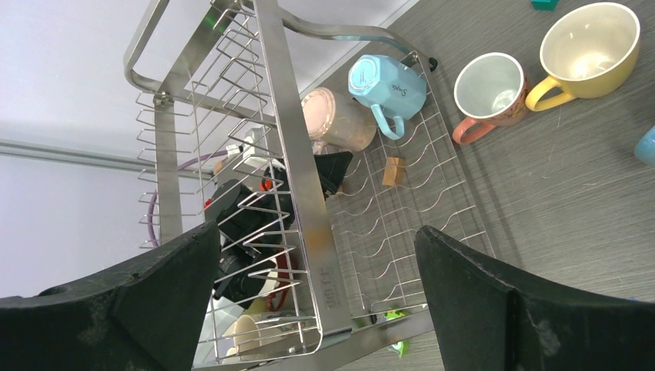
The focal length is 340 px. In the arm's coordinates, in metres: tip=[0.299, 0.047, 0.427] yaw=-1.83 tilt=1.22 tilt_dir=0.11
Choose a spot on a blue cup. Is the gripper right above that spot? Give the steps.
Blue cup: at (644, 150)
Spot straight below the gripper: (539, 247)
Gap right in the picture ≈ 0.116 m
Gap up in the picture ≈ 0.089 m
Picture right, in the arm's axes = (cos(yaw), sin(yaw)) = (cos(-1.83), sin(-1.83)) = (-0.256, -0.967)
Picture up, in the arm's axes = (-sin(yaw), cos(yaw)) = (0.967, -0.256)
Move = gap right × picture right + gap up × picture up = 0.116 × (-0.256, -0.967) + 0.089 × (0.967, -0.256) = (0.056, -0.135) m
Target = tip + move = (0.299, 0.047) + (0.056, -0.135) = (0.355, -0.088) m
Distance to move = √(0.056² + (-0.135)²) = 0.146 m
Lined up (within 0.02 m)? 0.146 ≥ 0.02, so no
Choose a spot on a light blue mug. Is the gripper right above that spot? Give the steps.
Light blue mug: at (388, 86)
Spot straight below the gripper: (539, 247)
Gap right in the picture ≈ -0.128 m
Gap up in the picture ≈ 0.223 m
Picture right, in the arm's axes = (cos(yaw), sin(yaw)) = (cos(-1.83), sin(-1.83)) = (-0.256, -0.967)
Picture up, in the arm's axes = (-sin(yaw), cos(yaw)) = (0.967, -0.256)
Move = gap right × picture right + gap up × picture up = -0.128 × (-0.256, -0.967) + 0.223 × (0.967, -0.256) = (0.248, 0.067) m
Target = tip + move = (0.299, 0.047) + (0.248, 0.067) = (0.547, 0.114) m
Distance to move = √(0.248² + 0.067²) = 0.257 m
Lined up (within 0.02 m)? 0.257 ≥ 0.02, so no
